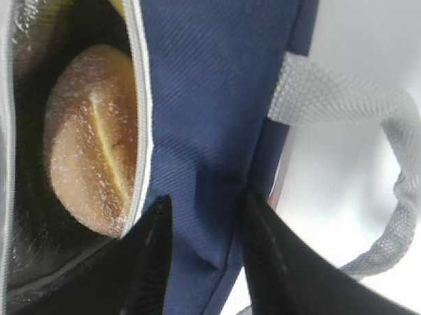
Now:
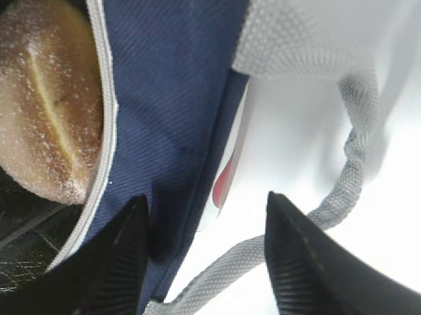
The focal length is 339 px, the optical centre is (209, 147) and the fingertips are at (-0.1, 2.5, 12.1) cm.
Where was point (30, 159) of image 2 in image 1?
[87, 196]
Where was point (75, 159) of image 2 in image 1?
[127, 197]
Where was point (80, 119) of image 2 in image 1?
[134, 160]
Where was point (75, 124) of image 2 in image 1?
[129, 165]
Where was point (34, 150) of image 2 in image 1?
[91, 188]
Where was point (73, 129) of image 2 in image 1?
[127, 169]
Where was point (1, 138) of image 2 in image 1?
[63, 176]
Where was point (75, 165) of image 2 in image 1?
[126, 203]
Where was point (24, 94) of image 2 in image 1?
[86, 138]
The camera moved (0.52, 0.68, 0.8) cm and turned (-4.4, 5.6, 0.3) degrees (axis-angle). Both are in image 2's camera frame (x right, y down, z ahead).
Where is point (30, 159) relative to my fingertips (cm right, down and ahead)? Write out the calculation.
In image 1: (87, 196)
Lens distortion: small
Corrected for the turn = (87, 196) rotated by (4.4, -5.6, -0.3) degrees = (49, 172)
Disparity in x = 49 - 30 = 19 px
Pixels from centre = 49 - 209 = -160 px
Depth = (focal length × move right - pixels from centre × move ahead) / disparity = (339 × 0.52 - (-160) × 0.8) / 19 = (176.28 - (-128)) / 19 = 304.28 / 19 = 16.0 cm
Right of the camera ≈ -8.3 cm
Down from the camera ≈ 0.6 cm
From the fingertips = (right, down, depth) - fingertips = (-8.3, 0.6, 16.0) - (-0.1, 2.5, 12.1) = (-8.2, -1.9, 3.9) cm
Would the fingertips close on that exact spot? no
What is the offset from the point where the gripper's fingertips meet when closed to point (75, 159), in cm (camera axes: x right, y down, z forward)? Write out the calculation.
In image 1: (127, 197)
Lens distortion: small
Corrected for the turn = (127, 197) rotated by (4.4, -5.6, -0.3) degrees = (92, 172)
Disparity in x = 92 - 75 = 17 px
Pixels from centre = 92 - 209 = -117 px
Depth = (focal length × move right - pixels from centre × move ahead) / disparity = (339 × 0.52 - (-117) × 0.8) / 17 = (176.28 - (-93.6)) / 17 = 269.88 / 17 = 15.9 cm
Right of the camera = (x - centre x) × depth / focal length = (75 - 209) × 15.9 / 339 = -6.3 cm
Down from the camera = (y - centre y) × depth / focal length = (159 - 147) × 15.9 / 339 = 0.6 cm
From the fingertips = (right, down, depth) - fingertips = (-6.3, 0.6, 15.9) - (-0.1, 2.5, 12.1) = (-6.2, -1.9, 3.8) cm
Would the fingertips close on that exact spot? no
